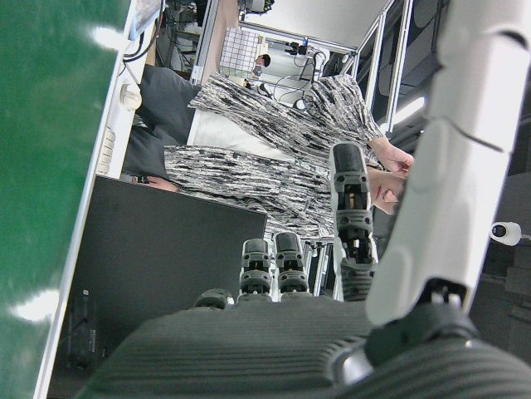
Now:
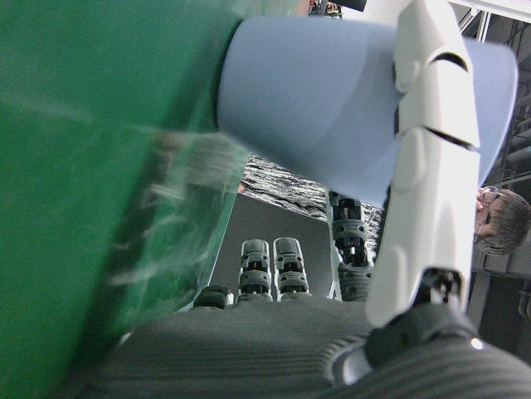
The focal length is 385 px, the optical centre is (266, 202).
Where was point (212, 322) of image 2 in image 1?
on the gripper
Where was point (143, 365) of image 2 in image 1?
on the gripper
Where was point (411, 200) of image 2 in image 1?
moved
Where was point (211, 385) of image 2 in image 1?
on the gripper
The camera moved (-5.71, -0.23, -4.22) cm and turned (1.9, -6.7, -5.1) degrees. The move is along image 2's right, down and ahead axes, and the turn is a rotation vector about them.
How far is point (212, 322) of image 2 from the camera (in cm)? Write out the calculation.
Same point in image 1: it moves with the camera, so can't triangulate
Estimated depth: about 9.9 cm
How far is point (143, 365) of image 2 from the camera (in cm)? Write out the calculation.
Same point in image 1: it moves with the camera, so can't triangulate
Estimated depth: about 8.7 cm
